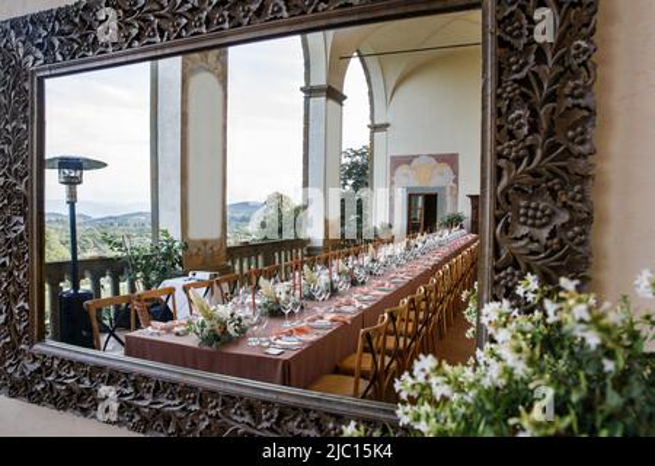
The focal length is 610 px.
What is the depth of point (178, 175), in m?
1.874
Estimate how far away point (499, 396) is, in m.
1.070
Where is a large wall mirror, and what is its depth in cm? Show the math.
Pixel: (249, 181)
Endpoints: (44, 246), (476, 168)
Size in pixels = √((476 - 44)² + (246 - 168)²) = 439 px
True size ≈ 130.0 cm
Distance = focal length · true size / size in pixels = 610 · 130.0 / 439 = 180.6 cm
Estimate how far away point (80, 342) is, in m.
1.807
